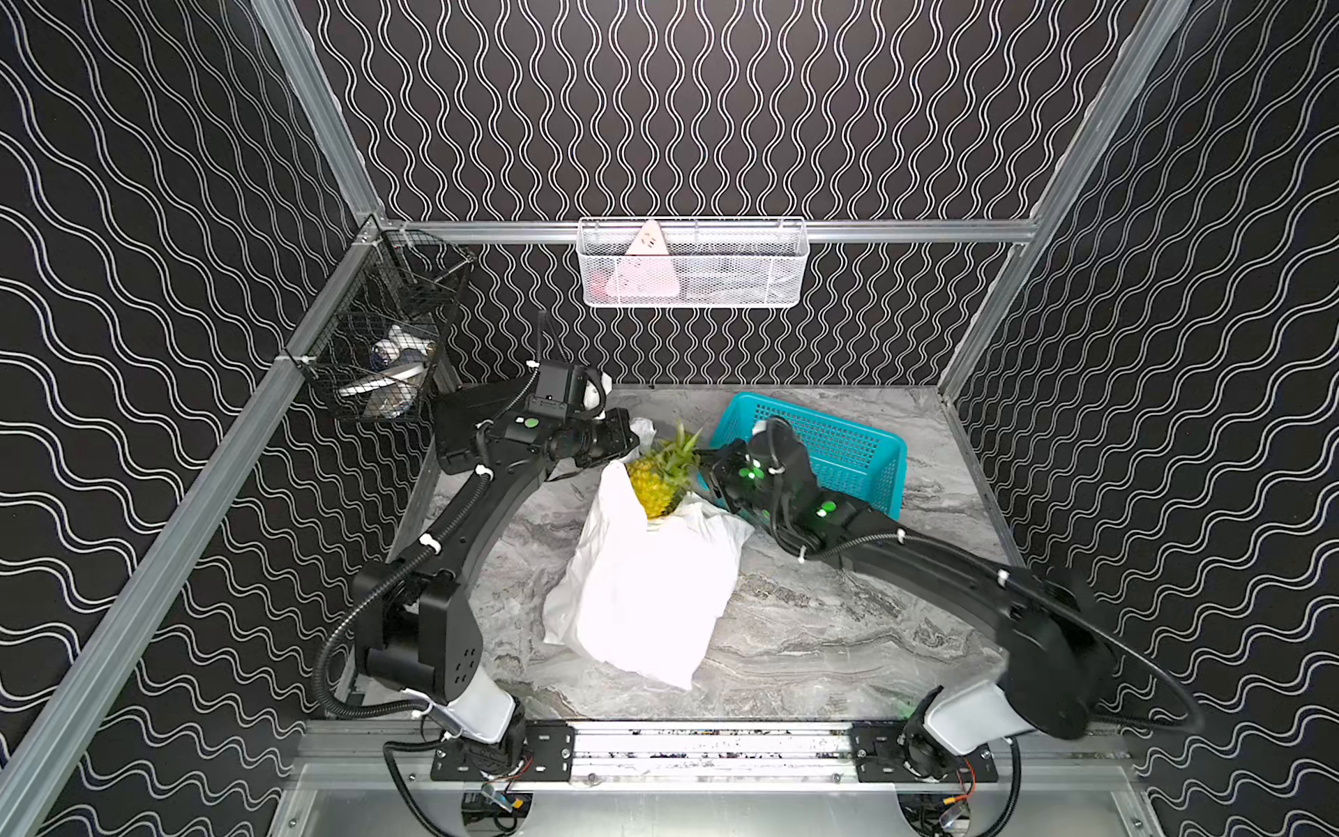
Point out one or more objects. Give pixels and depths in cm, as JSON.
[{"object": "black wire mesh basket", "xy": [375, 351], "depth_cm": 85.8}, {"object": "aluminium base rail", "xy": [632, 754], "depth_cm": 77.3}, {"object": "pink triangular card", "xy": [646, 268], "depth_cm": 91.2}]
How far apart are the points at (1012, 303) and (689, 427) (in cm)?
70.0
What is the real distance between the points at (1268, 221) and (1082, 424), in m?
0.747
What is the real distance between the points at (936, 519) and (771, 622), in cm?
39.4
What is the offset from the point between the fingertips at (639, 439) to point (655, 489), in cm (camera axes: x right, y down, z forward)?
2.8, 7.8, -3.8
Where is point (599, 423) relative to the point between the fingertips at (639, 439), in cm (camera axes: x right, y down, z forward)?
-4.9, -2.1, -10.9
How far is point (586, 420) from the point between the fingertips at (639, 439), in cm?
14.1
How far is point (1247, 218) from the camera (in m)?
0.597
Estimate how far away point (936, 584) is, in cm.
50.2
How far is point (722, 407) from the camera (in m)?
1.167
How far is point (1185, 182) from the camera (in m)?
0.675
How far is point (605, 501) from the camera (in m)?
0.765
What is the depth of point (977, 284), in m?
1.061
